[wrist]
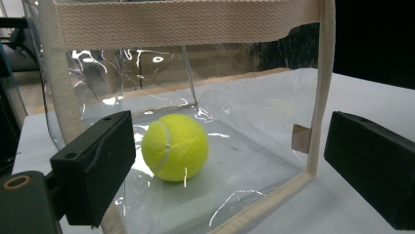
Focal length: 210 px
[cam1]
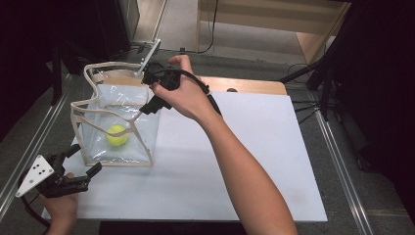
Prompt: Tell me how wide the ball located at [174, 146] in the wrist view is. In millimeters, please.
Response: 67 millimetres

